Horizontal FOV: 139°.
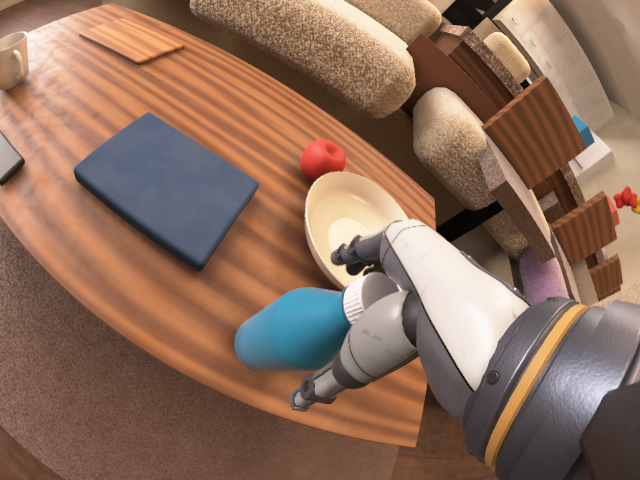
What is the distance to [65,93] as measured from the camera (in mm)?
265

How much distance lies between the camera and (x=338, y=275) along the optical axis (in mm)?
390

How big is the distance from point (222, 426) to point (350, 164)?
0.740m

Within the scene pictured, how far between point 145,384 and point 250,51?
4.286 ft

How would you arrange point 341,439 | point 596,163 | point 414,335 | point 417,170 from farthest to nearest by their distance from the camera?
point 596,163 → point 417,170 → point 341,439 → point 414,335

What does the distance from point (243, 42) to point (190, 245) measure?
1.121m

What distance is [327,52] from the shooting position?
60.7 cm

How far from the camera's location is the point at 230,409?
580 mm

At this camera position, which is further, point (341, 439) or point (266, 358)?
point (341, 439)

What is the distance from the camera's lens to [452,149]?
0.710 metres

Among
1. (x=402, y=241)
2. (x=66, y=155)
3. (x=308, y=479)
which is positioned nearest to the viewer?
(x=402, y=241)

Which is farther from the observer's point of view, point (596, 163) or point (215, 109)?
point (596, 163)

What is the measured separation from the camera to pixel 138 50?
0.384 metres

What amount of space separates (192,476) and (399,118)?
1.449 m

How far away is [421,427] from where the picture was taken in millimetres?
861

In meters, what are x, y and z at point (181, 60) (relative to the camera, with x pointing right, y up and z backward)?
(-0.322, 0.418, -0.455)

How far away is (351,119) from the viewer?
1.098 meters

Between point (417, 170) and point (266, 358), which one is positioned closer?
point (266, 358)

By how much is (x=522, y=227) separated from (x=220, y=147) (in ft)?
2.665

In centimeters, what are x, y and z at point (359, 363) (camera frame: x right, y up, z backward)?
(1.7, -5.2, -10.2)

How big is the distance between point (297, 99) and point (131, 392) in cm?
85.7

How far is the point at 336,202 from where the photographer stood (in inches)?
18.23

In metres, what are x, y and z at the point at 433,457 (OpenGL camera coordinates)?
(0.501, -0.961, -0.809)
